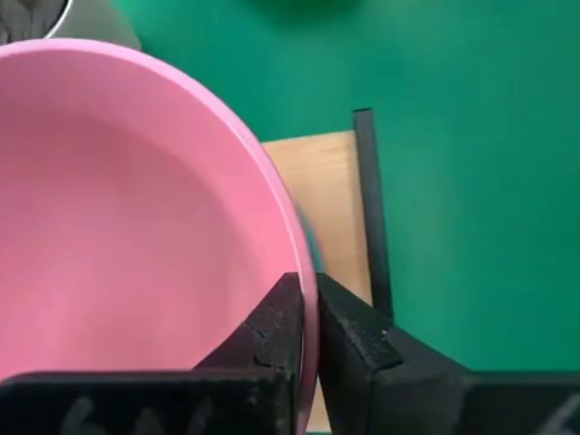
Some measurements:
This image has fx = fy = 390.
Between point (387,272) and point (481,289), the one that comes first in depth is point (387,272).
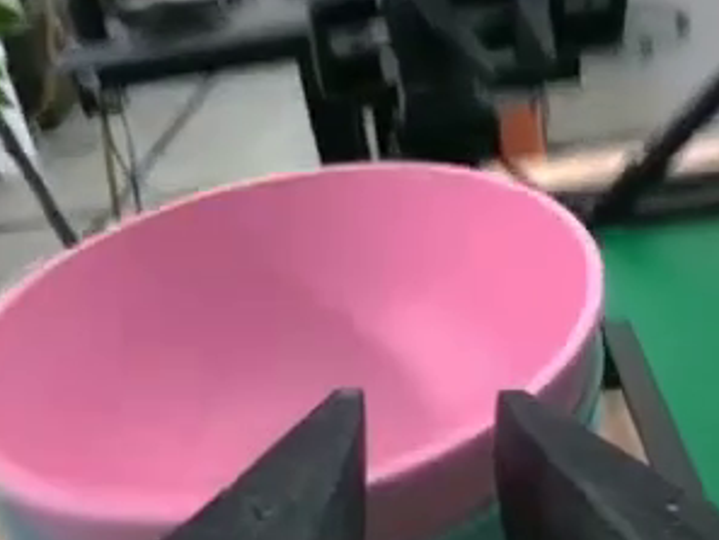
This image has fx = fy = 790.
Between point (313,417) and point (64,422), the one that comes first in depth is point (313,417).
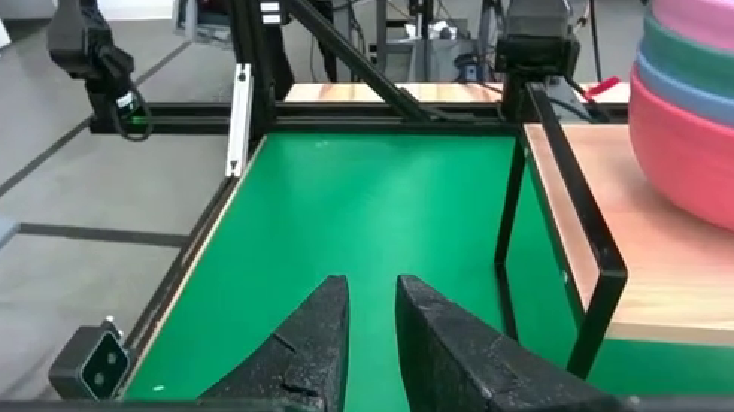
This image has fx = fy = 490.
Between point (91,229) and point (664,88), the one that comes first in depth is point (664,88).
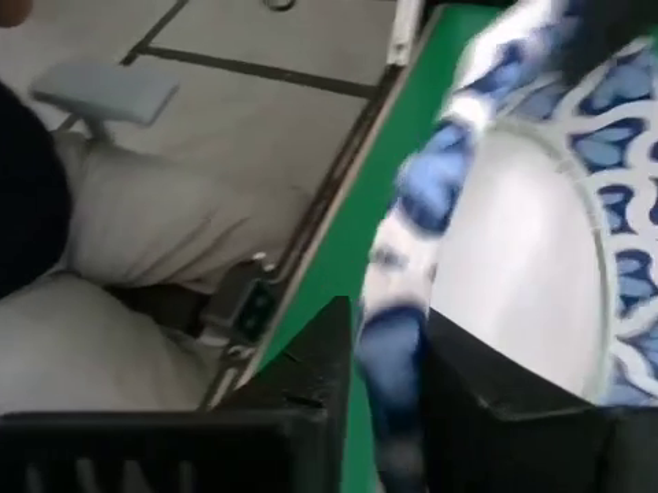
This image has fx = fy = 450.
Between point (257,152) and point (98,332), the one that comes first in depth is point (98,332).
